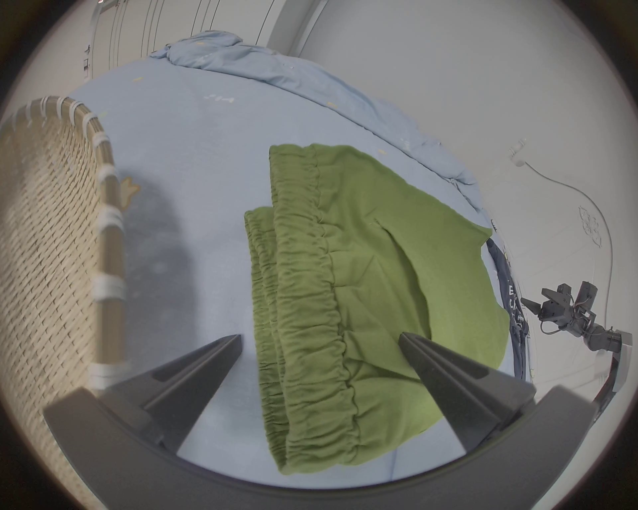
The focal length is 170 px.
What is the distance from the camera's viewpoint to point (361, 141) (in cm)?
30.8

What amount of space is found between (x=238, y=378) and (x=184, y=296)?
57 mm

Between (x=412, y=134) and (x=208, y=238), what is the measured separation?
0.610 metres

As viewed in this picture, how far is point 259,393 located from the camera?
0.254 feet

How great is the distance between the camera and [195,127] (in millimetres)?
143

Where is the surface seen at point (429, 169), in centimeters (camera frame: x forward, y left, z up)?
(48.7, -37.6, 29.2)

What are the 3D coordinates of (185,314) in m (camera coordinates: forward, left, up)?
(0.080, 0.076, -0.034)

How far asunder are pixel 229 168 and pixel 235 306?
0.124 m

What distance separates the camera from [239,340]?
0.084m

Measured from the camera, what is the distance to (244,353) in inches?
3.34

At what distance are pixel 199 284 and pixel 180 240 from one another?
35 mm

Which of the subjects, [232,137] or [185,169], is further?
[232,137]

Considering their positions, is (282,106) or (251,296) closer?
(251,296)

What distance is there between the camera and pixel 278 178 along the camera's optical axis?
10.6cm

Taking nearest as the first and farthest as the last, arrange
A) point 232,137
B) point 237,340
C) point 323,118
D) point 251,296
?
point 237,340
point 251,296
point 232,137
point 323,118

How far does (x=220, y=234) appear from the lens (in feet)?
0.360

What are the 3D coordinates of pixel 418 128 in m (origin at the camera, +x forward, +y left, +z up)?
(0.505, -0.381, 0.484)

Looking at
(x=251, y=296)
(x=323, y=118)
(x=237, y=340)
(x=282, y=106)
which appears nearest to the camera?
(x=237, y=340)

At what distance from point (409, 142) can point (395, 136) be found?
0.161 ft

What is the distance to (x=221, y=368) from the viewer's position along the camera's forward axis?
6.5cm

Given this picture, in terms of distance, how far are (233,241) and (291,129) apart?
0.675ft

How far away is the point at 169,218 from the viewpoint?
97 mm

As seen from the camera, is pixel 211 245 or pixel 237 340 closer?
pixel 237 340
